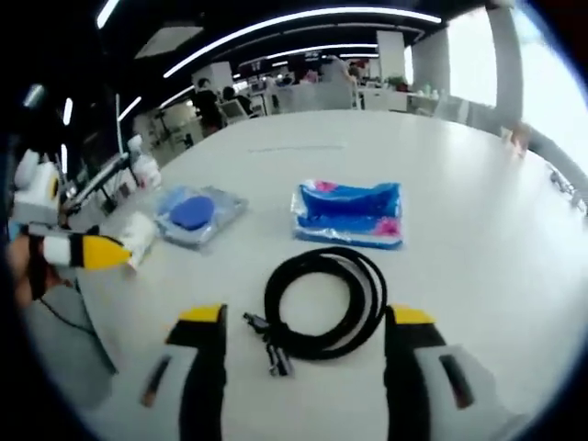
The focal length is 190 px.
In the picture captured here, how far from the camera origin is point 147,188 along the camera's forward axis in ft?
0.999

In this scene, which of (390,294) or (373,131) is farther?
(373,131)

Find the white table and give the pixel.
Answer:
[478, 230]

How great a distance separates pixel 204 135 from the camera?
3484 millimetres

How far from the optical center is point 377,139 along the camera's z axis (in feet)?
1.524

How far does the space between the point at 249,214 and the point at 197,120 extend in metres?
4.340

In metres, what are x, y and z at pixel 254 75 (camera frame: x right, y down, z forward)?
(-0.877, -2.706, 2.692)

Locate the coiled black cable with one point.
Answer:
[324, 303]

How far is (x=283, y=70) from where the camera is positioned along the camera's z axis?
2.888m

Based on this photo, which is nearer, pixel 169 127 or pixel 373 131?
pixel 373 131

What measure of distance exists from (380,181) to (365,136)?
0.262 meters

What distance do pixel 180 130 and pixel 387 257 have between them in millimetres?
5094

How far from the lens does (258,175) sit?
0.381 metres

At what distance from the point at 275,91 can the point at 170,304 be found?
3.897 m

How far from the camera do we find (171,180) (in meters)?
0.482

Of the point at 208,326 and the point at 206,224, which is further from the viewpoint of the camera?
the point at 206,224

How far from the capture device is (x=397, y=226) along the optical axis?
21.0cm

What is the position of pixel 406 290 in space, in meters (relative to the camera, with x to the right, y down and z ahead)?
(0.099, 0.064, 0.156)

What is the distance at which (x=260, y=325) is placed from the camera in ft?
0.450
